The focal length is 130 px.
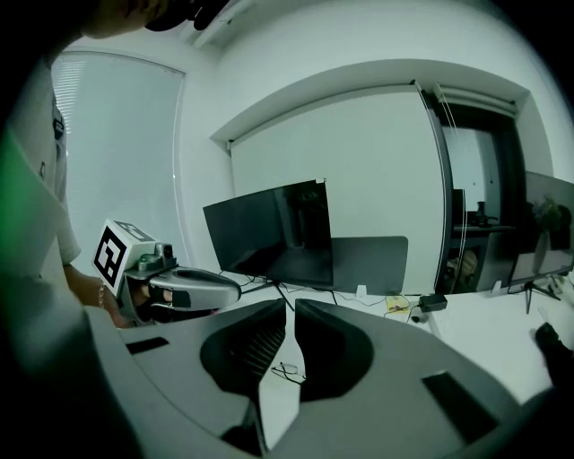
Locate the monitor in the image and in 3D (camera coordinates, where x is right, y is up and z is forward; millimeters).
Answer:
[269, 234], at (-75, -15, 512)

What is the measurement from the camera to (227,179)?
101.6 cm

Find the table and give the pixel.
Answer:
[484,331]

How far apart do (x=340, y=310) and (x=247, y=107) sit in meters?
1.028

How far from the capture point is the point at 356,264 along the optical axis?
1.576ft

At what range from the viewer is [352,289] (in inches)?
20.29

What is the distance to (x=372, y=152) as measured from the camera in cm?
55.3

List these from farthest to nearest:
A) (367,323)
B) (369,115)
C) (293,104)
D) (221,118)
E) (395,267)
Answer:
(221,118) → (293,104) → (369,115) → (395,267) → (367,323)

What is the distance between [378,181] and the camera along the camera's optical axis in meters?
0.571

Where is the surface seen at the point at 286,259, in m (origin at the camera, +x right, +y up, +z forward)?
(-0.010, -0.111, 0.512)

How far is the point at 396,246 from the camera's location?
0.399 metres

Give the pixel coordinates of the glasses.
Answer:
(287, 370)

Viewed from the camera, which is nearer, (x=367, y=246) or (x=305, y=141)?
(x=367, y=246)

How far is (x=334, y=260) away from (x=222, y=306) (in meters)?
0.462

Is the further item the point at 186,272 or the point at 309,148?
the point at 309,148

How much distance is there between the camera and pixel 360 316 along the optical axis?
69mm

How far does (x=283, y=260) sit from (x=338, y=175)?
1.672 ft

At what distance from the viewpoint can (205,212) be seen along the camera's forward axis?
2.137ft

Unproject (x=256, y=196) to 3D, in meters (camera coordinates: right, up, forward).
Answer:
(-0.123, 0.125, 0.490)

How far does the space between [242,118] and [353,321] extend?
1.090 m
